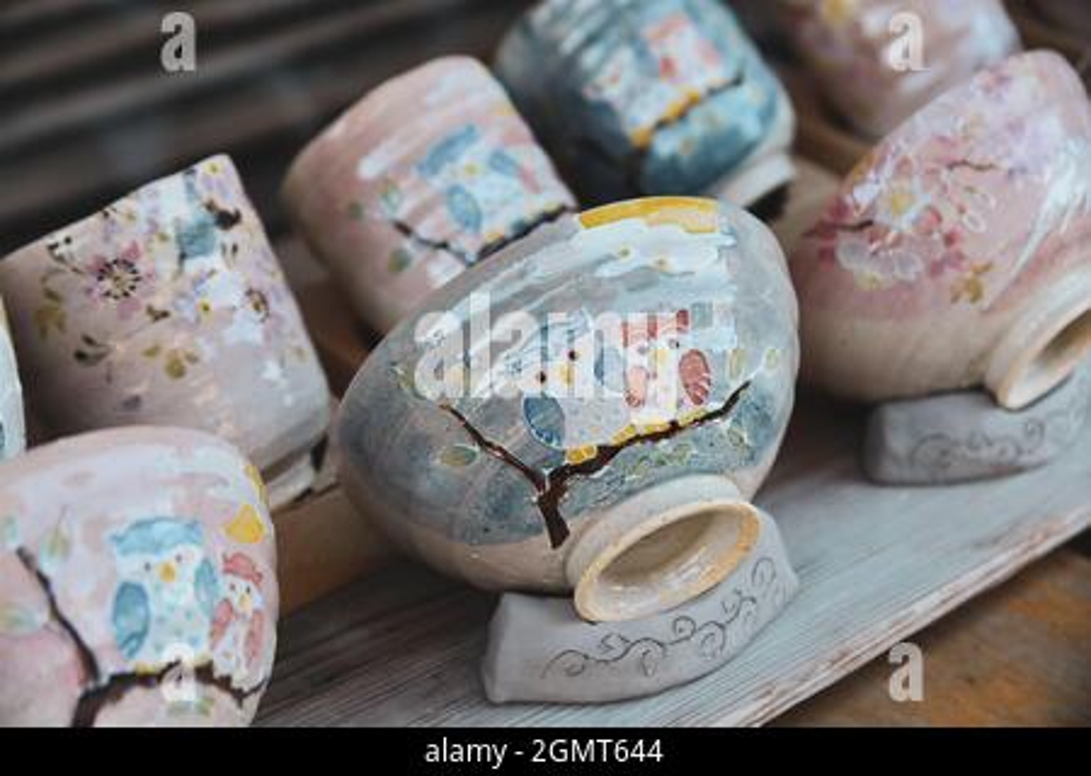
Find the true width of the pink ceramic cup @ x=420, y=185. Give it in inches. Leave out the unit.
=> 2.9
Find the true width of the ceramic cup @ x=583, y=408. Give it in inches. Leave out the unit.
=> 4.7
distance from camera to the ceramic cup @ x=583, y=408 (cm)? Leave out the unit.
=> 66.2
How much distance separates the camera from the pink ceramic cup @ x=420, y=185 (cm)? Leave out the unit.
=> 78.3
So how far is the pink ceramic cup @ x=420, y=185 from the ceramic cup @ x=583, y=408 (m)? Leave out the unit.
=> 0.145
